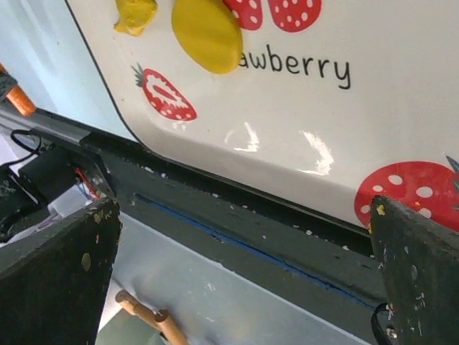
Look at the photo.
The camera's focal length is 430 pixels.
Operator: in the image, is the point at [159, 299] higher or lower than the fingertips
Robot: lower
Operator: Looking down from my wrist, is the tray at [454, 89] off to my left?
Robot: no
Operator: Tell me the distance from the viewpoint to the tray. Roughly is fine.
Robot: 7 in
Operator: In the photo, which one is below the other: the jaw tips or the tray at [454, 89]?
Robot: the jaw tips
